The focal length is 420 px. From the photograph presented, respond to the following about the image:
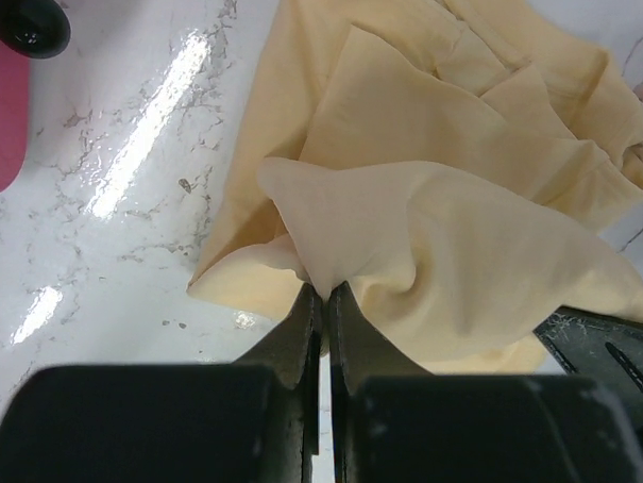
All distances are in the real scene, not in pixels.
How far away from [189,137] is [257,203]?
5.9cm

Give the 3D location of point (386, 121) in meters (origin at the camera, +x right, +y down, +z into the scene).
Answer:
(0.039, -0.073, 0.252)

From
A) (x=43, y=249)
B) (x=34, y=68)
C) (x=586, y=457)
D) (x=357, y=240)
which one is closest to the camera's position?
(x=586, y=457)

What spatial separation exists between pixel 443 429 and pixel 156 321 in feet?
1.030

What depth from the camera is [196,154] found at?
0.263m

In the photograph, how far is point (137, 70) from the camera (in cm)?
24.1

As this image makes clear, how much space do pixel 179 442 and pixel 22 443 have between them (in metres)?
0.011

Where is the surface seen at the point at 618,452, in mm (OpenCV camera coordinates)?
(22, 15, 29)

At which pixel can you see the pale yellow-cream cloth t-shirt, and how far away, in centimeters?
(442, 228), 17.3 centimeters

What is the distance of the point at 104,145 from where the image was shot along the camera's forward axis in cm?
25.6

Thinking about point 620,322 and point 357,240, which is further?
point 620,322

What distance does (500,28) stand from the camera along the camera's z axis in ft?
0.788

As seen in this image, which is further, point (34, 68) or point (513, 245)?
point (34, 68)

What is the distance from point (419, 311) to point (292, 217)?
0.209ft

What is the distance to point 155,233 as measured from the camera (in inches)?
11.14

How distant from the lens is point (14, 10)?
0.615ft

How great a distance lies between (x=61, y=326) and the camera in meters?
0.307

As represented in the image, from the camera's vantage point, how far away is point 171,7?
22.9cm
